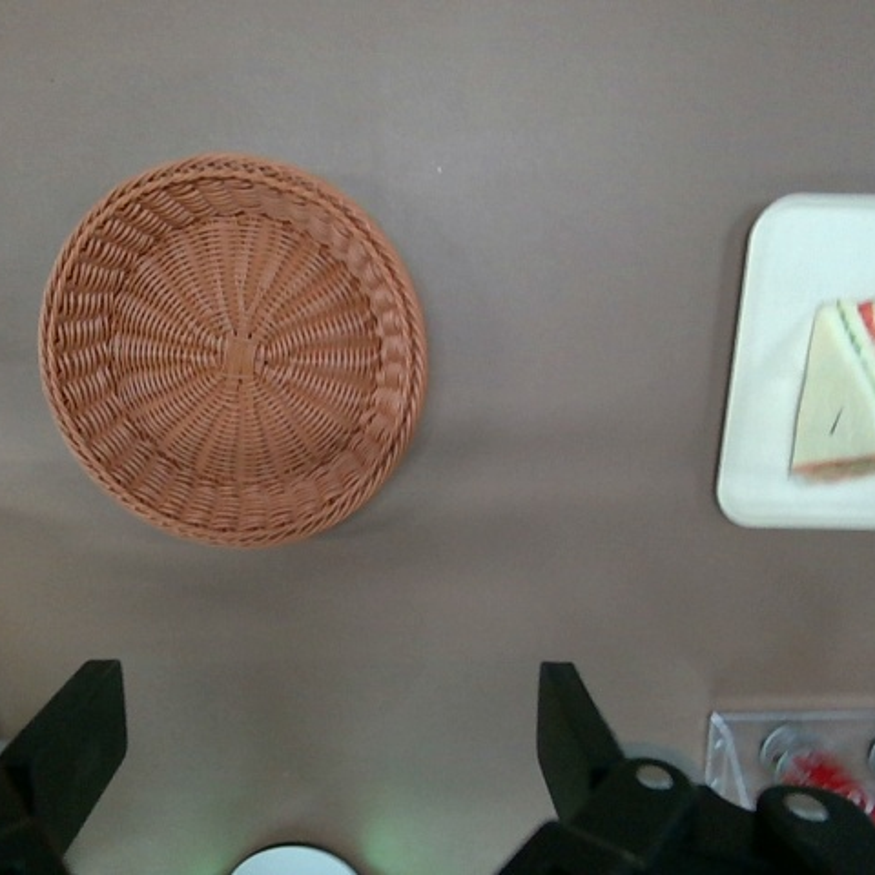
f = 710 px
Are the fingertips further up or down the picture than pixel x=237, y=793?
In the picture, the fingertips appear further up.
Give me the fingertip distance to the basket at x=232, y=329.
It measures 43.9 cm.
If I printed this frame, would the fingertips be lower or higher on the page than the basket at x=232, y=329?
In the frame, the fingertips appear lower than the basket at x=232, y=329.
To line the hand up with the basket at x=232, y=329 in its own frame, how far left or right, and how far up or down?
Shift 11.0 cm left and 7.8 cm up.
